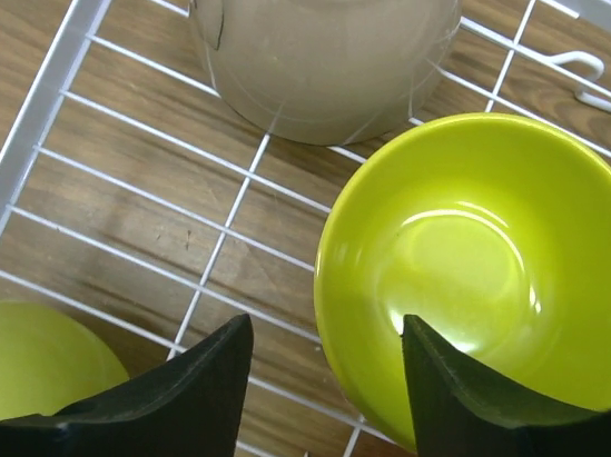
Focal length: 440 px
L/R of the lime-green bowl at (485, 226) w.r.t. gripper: right
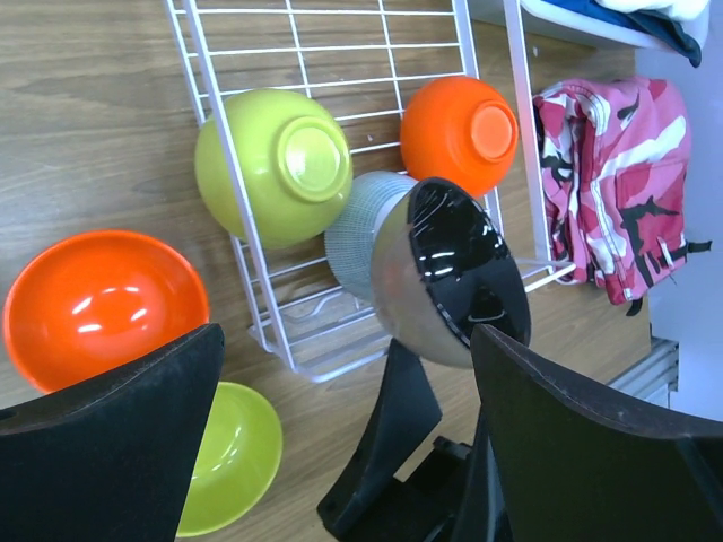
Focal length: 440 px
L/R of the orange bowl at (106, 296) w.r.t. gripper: left
